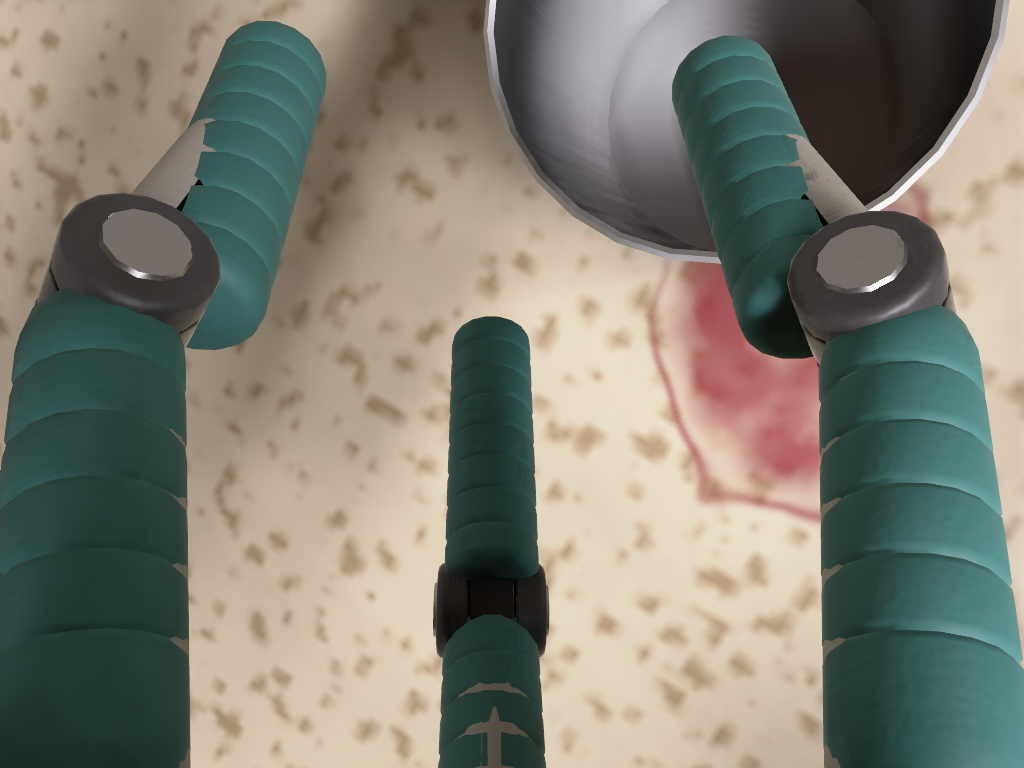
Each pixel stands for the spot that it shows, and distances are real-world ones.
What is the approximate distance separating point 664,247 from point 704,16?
0.365 feet

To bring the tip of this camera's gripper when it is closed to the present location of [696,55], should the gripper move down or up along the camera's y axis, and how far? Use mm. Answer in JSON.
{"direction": "up", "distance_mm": 20}

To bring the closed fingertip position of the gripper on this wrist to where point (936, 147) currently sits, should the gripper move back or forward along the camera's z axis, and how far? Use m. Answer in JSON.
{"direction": "forward", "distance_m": 0.020}

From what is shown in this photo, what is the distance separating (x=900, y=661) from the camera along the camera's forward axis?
6.2 cm

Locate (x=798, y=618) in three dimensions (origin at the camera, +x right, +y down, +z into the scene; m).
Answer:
(0.080, 0.065, 0.249)

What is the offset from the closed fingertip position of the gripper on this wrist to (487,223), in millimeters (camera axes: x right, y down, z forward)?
(-5, -25, 138)

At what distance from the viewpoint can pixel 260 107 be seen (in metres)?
0.102

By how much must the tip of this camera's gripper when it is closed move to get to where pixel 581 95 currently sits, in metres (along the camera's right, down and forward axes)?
(0.020, -0.050, 0.098)

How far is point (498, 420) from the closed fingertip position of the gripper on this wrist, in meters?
0.032

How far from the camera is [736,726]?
10.08 inches

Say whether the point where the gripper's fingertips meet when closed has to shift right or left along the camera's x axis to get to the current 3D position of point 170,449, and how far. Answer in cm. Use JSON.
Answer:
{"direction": "left", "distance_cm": 2.6}

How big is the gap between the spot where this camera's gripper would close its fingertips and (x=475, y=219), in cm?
14.2

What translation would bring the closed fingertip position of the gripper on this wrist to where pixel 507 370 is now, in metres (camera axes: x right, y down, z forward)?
(0.001, 0.021, 0.020)

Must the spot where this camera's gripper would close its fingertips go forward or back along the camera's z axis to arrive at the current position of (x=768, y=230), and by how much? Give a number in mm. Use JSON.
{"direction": "back", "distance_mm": 36}

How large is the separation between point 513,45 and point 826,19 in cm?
10.2

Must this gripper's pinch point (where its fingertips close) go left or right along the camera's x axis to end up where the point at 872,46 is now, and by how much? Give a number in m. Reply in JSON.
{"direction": "right", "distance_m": 0.095}

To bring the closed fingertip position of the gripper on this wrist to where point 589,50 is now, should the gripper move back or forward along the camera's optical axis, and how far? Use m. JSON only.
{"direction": "forward", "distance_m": 0.096}

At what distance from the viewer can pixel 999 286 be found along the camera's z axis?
22.8cm

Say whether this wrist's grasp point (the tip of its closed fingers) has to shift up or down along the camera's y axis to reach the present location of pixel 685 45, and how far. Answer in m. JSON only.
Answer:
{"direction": "up", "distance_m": 0.069}

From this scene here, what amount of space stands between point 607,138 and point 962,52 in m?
0.102
